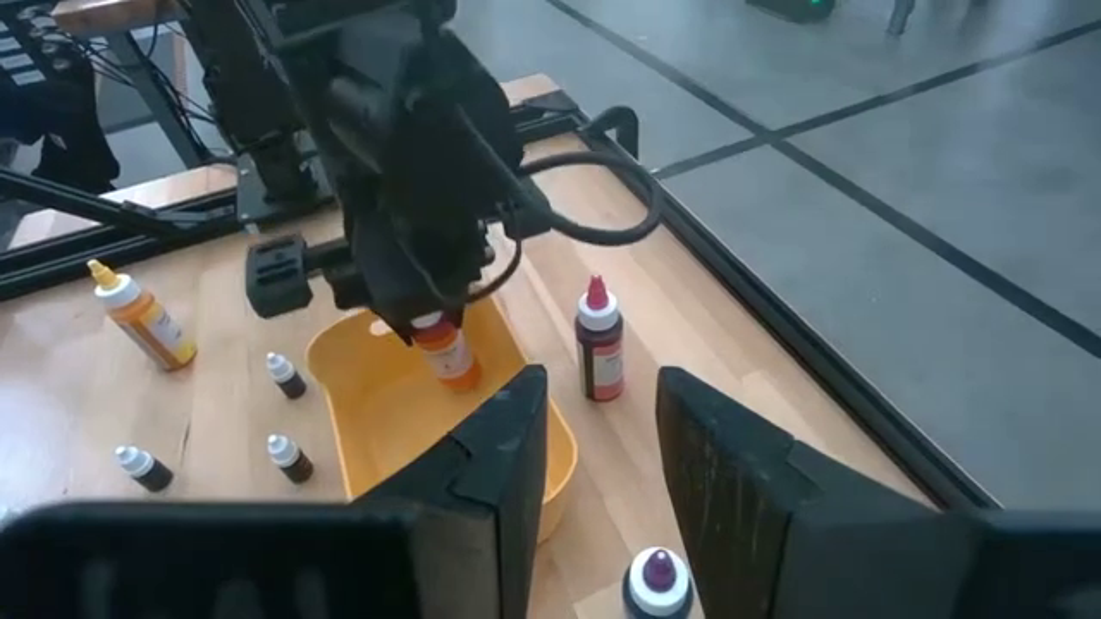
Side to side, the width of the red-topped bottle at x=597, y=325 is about 3.2 cm.
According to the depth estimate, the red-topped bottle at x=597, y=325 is 38.9 cm from the camera.
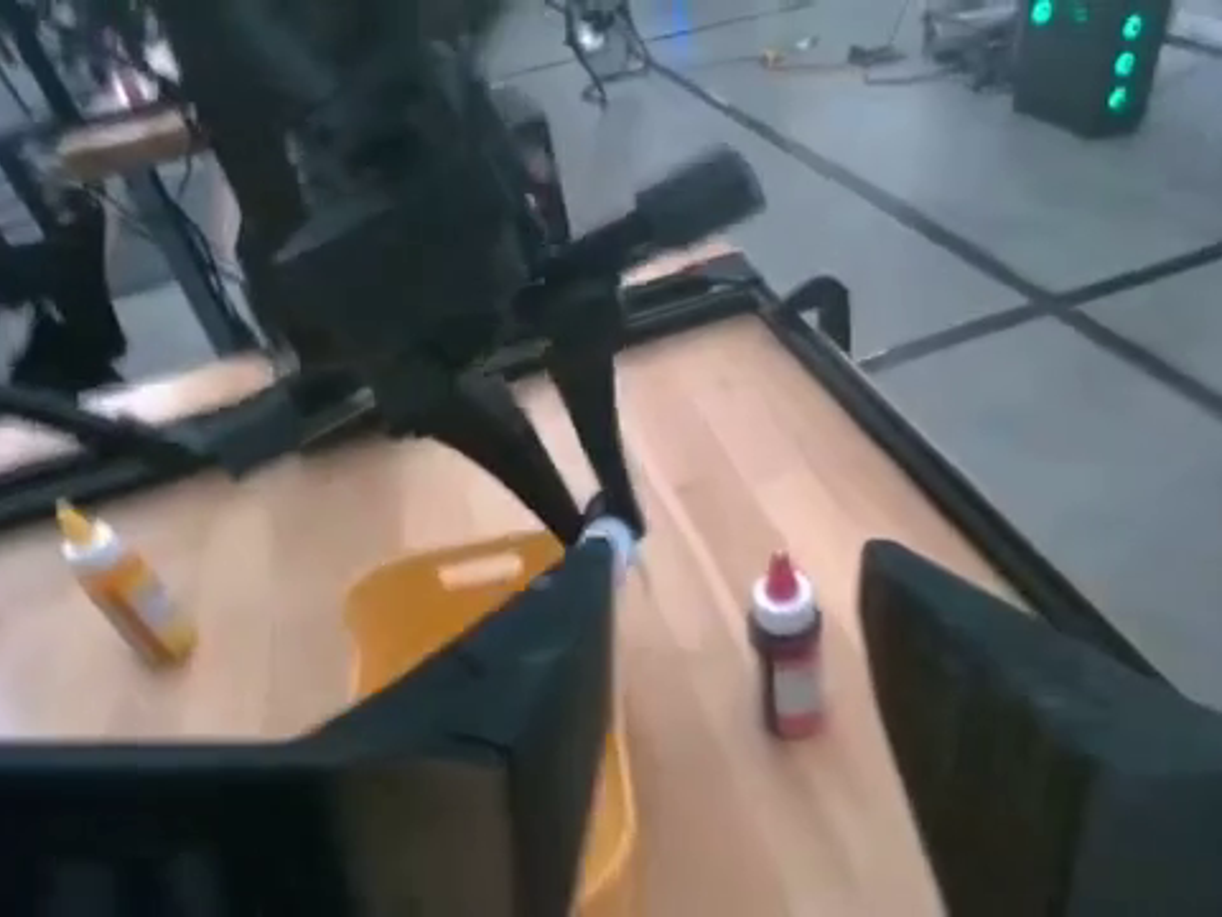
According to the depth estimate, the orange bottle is 48.4 cm from the camera.
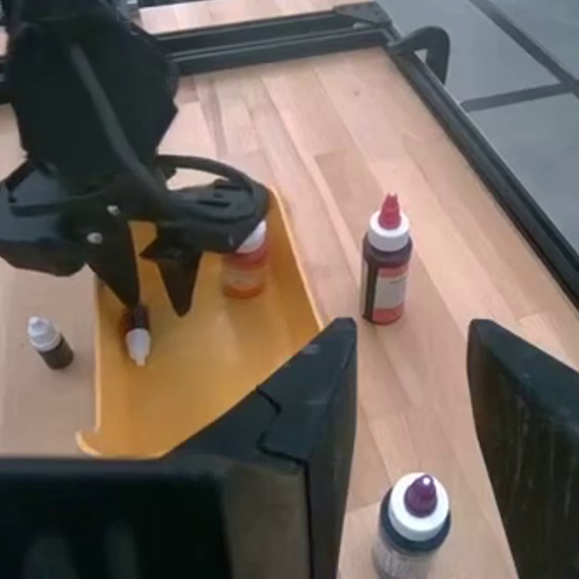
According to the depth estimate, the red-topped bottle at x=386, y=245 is 38.1 cm from the camera.
